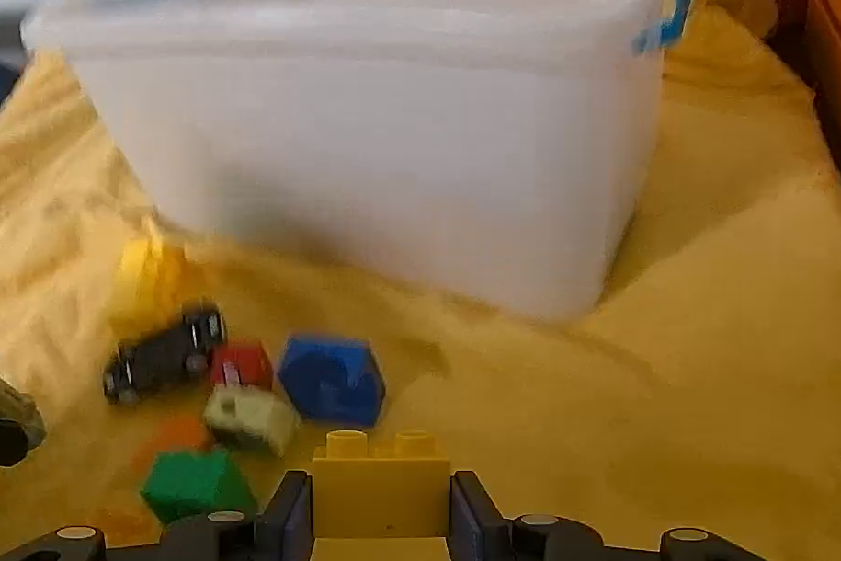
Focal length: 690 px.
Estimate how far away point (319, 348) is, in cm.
25.1
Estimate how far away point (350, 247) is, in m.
0.29
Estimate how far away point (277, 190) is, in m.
0.29
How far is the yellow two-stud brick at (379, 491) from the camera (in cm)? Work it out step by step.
Actual span ≈ 2.0 cm
Edges: (379, 444), (379, 538)
Apparent span = 538 − 444 = 94 px
Distance = focal length × actual span / apparent span = 690 × 2.0 / 94 = 14.7 cm
